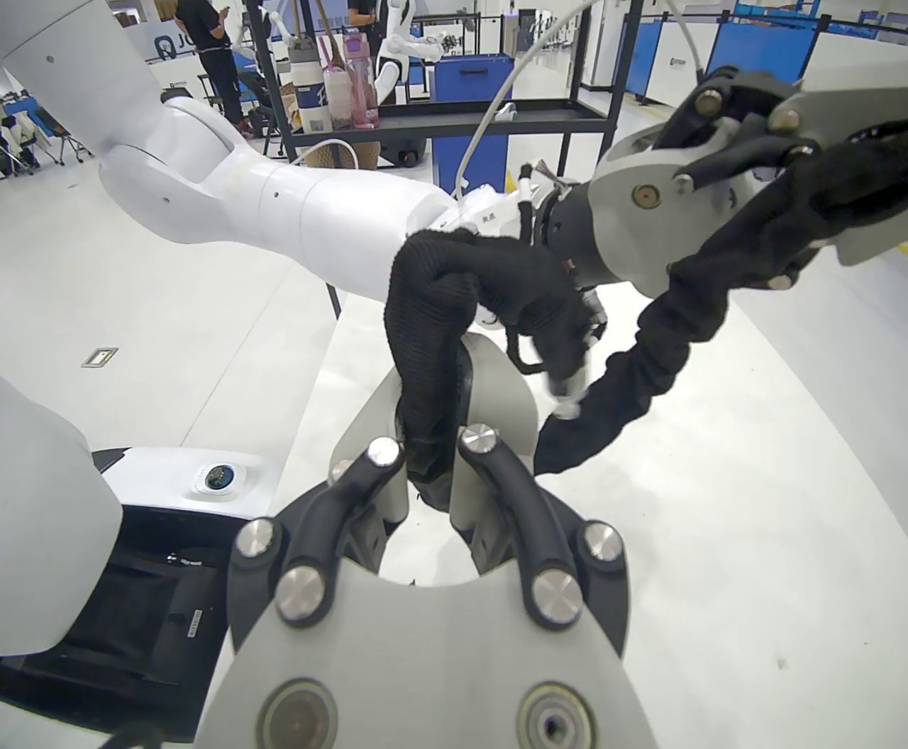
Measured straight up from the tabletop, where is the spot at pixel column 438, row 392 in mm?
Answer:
about 239 millimetres
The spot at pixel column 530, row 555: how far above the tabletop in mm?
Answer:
about 246 millimetres
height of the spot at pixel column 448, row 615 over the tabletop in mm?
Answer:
about 248 millimetres
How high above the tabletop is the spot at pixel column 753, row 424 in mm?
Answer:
about 0 millimetres
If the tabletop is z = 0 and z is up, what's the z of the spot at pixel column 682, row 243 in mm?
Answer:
about 244 millimetres
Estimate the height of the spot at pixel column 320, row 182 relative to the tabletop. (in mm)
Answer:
about 225 millimetres
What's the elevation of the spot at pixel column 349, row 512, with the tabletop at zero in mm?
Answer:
about 242 millimetres
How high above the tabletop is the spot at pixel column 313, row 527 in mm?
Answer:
about 246 millimetres
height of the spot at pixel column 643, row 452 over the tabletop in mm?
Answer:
about 0 millimetres
